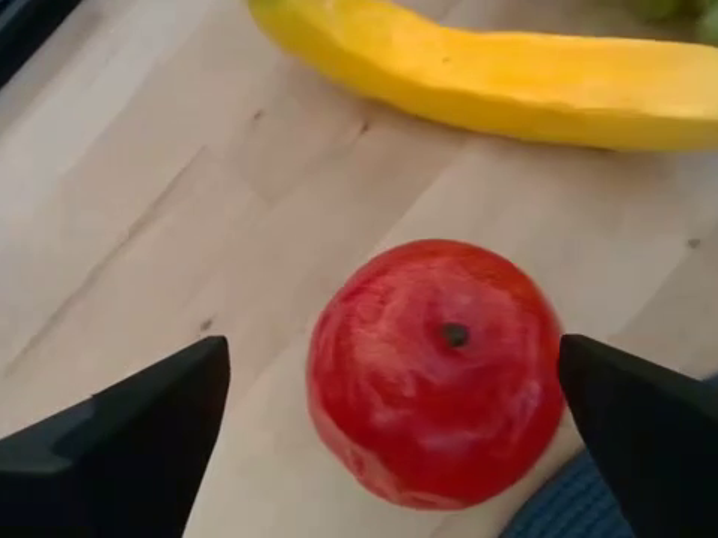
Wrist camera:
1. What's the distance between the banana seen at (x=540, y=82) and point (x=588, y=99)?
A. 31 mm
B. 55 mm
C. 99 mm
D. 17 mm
D
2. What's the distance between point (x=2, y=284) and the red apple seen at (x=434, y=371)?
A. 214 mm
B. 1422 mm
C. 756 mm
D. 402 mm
A
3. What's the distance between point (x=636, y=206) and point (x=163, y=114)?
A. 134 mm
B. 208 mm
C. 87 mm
B
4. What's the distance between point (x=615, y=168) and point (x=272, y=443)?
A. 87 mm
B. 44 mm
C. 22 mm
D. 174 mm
D
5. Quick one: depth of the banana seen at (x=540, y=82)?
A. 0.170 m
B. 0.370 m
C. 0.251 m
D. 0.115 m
A
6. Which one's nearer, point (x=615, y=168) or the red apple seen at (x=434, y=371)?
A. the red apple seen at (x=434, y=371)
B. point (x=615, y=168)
A
